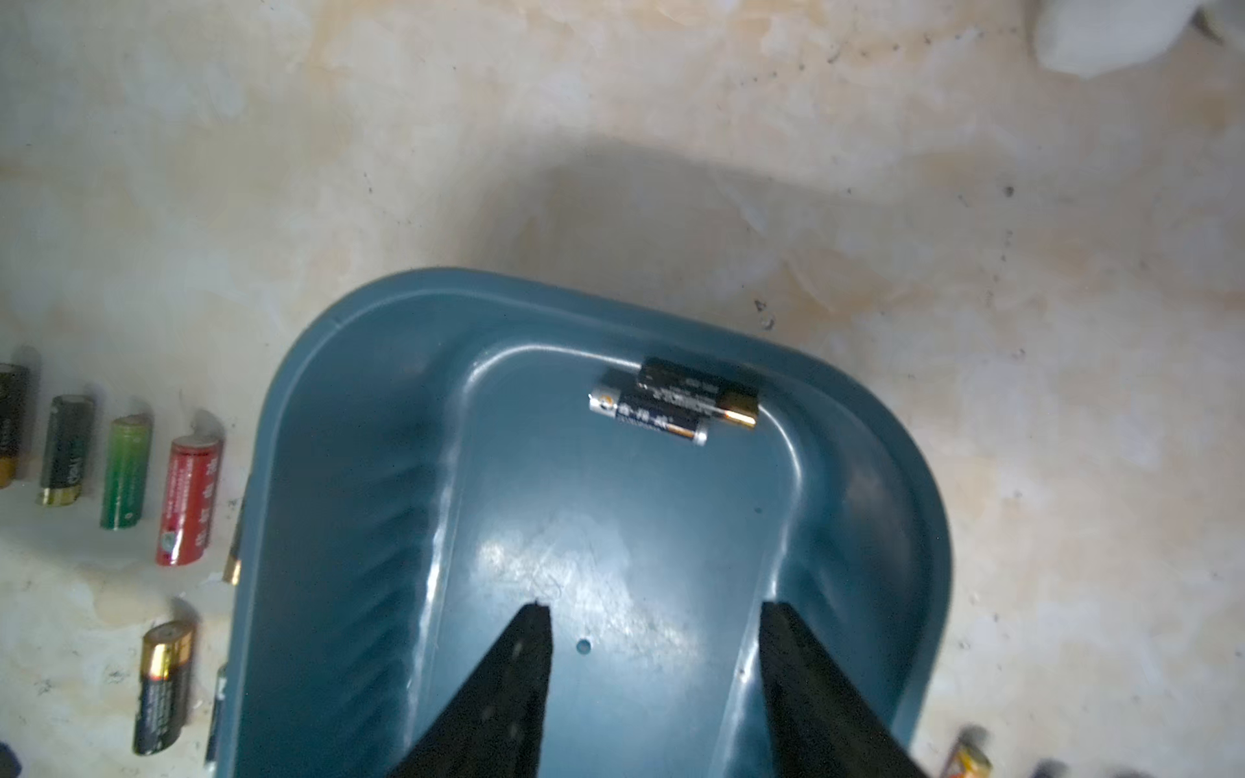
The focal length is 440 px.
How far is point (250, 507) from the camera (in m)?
0.105
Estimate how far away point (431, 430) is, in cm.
15.9
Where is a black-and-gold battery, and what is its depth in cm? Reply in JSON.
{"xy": [170, 638], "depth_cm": 18.3}
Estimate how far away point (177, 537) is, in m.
0.174
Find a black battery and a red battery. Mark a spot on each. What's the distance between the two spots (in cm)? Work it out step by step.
Black battery: pixel (685, 387), depth ~ 15.0 cm
Red battery: pixel (196, 449), depth ~ 17.1 cm
Gap in the image plane ~ 19.1 cm
Depth gap = 17.1 - 15.0 = 2.1 cm
Total distance = sqrt(gap in the image plane**2 + depth gap**2) = sqrt(19.1**2 + 2.1**2) = 19.2 cm
